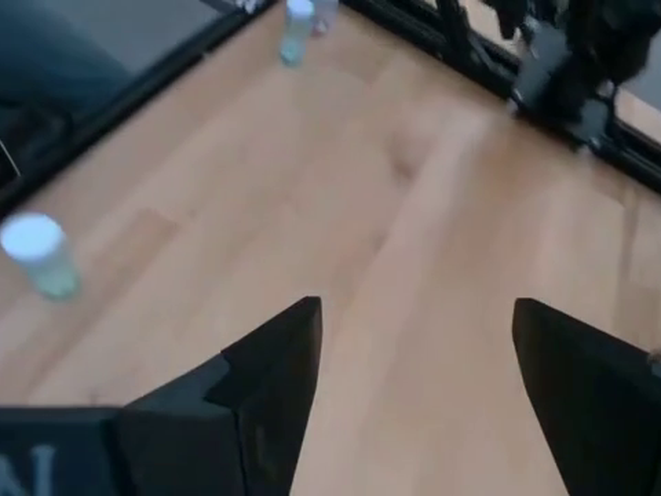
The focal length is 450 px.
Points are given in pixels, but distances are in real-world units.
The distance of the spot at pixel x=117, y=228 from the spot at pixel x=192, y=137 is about 106 millimetres.
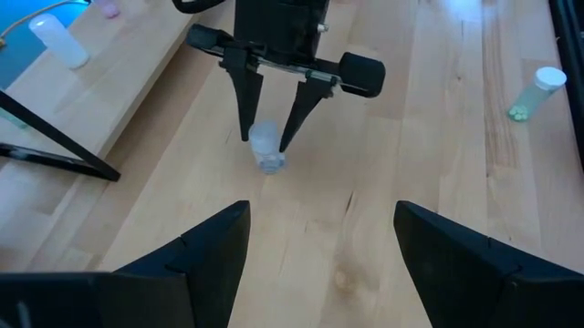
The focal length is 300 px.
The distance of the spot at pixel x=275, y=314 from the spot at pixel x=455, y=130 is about 289 millimetres.
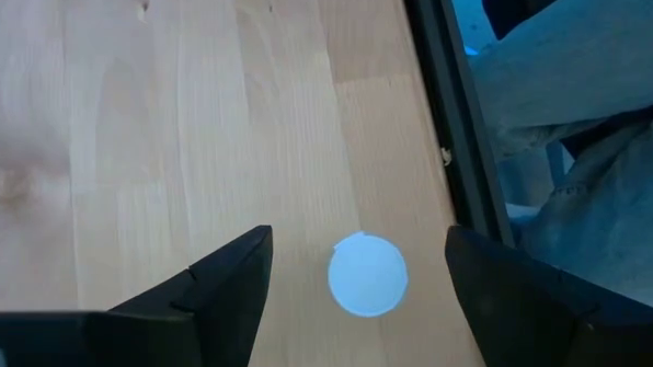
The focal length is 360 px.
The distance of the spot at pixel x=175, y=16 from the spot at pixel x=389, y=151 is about 142 millimetres.
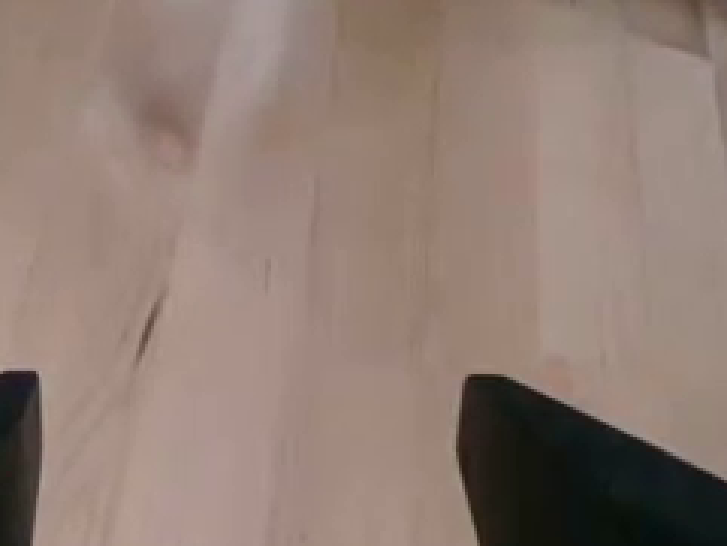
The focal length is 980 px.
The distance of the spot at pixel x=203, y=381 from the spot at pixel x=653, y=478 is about 249 millimetres.
